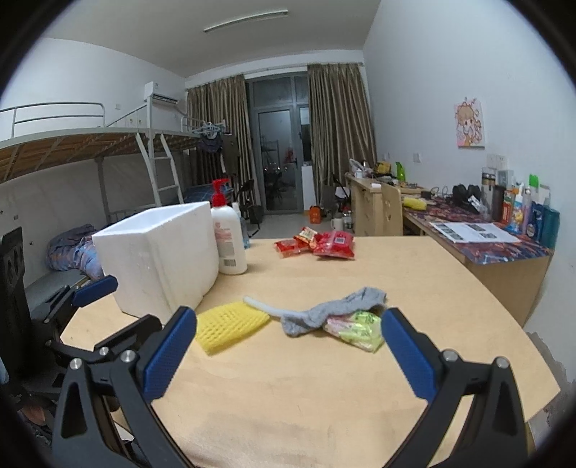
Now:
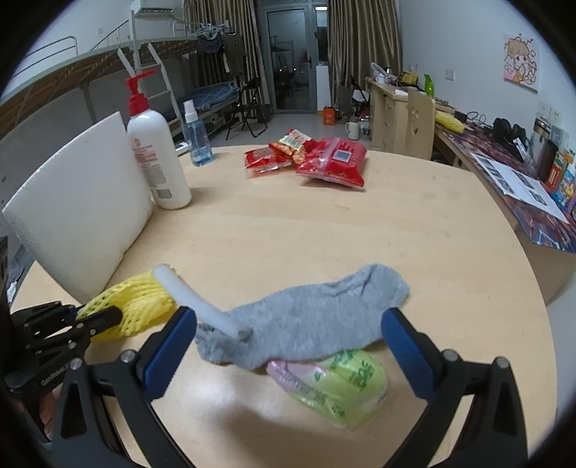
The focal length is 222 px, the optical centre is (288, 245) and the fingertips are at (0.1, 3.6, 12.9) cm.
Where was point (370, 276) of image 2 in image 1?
[364, 292]
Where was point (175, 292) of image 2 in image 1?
[262, 307]
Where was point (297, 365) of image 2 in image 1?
[339, 321]
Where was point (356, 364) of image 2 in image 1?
[366, 314]
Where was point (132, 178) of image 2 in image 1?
[212, 247]
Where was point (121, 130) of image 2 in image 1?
[210, 214]
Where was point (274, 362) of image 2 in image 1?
[329, 319]
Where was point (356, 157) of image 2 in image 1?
[348, 240]
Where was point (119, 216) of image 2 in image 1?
[203, 270]
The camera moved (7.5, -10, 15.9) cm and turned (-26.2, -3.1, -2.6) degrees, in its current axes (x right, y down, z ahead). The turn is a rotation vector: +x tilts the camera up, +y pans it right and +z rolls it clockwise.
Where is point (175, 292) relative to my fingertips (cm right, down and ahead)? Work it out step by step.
Match in image 1: (262, 307)
Lens distortion: too large to triangulate
Depth by eye ≈ 16.8 cm
Right of the camera ≈ -9.7 cm
Down from the camera ≈ 4.1 cm
From the fingertips = (right, down, depth) − fingertips = (-9.7, 4.1, 16.8) − (0.1, 3.6, 12.9) = (-9.8, 0.5, 3.9) cm
Between the fingers? no
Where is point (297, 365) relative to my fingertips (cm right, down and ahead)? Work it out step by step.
Match in image 1: (339, 321)
Lens distortion: noticeable, but triangulation still works here
Corrected for the turn = (339, 321) rotated by (26.2, 3.1, 2.6) degrees = (348, 219)
Disparity in y = 219 − 365 = -146 px
Pixels from centre = 219 − 245 = -26 px
Depth = (focal length × move down − pixels from centre × move ahead) / disparity = (222 × (-10) − (-26) × 15.9) / (-146) = (-2220 − (-413.4)) / (-146) = -1806.6 / (-146) = 12.4 cm
Right of the camera ≈ 0.5 cm
Down from the camera ≈ 7.6 cm
From the fingertips = (right, down, depth) − fingertips = (0.5, 7.6, 12.4) − (0.1, 3.6, 12.9) = (0.4, 4.0, -0.5) cm
Between the fingers? no
